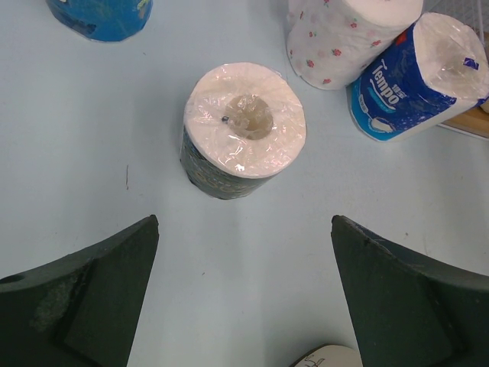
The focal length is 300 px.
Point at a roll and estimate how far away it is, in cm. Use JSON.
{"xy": [245, 121], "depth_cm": 23.7}
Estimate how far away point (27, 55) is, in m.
0.30
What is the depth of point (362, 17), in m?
0.28
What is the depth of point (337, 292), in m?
0.33
